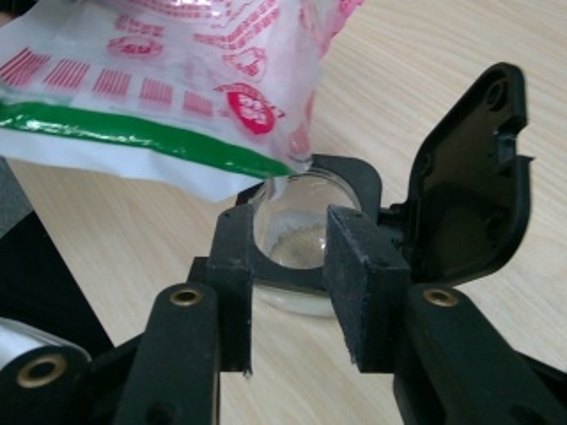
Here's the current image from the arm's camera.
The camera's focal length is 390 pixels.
> I want the one farther from the camera, the spot at (x=119, y=202) or the spot at (x=550, y=289).
spot at (x=119, y=202)
> Taking the spot at (x=465, y=158) as the reference, how far behind it is the spot at (x=55, y=229) in depth (inches)? Leave out the unit.
6.3
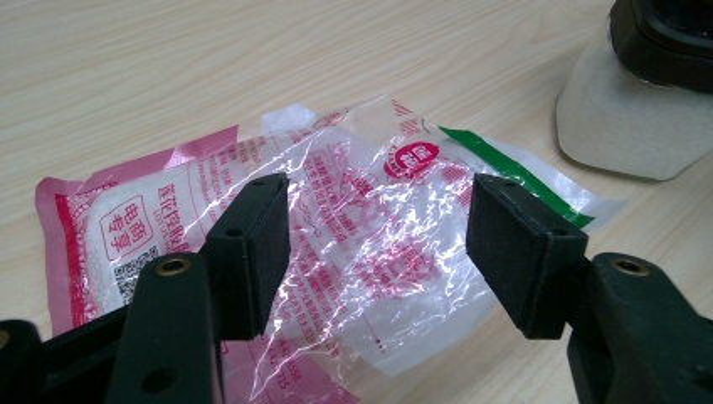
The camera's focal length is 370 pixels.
> I want the one farther from the camera, the spot at (x=372, y=347) or the spot at (x=367, y=71).
spot at (x=367, y=71)
> Taking the spot at (x=167, y=160) as the reference, how far behind it is the spot at (x=303, y=86) in depth (inches)? Leave out the unit.
2.6
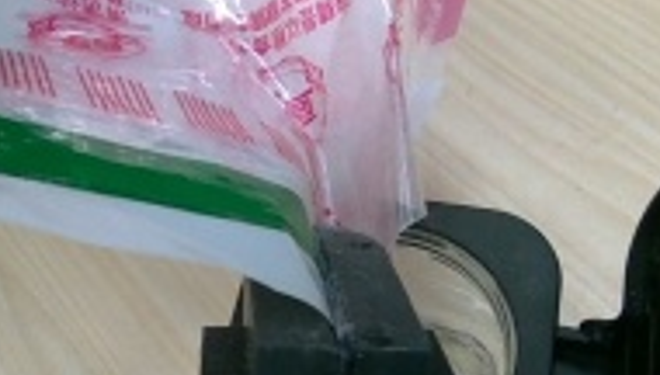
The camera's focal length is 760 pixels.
> I want the one farther from the camera, the spot at (x=435, y=213) or the spot at (x=470, y=199).
spot at (x=470, y=199)
> Taking the spot at (x=467, y=342) as the reference, how far behind it is the spot at (x=133, y=282) in depth (inches)? Leave out the unit.
3.4
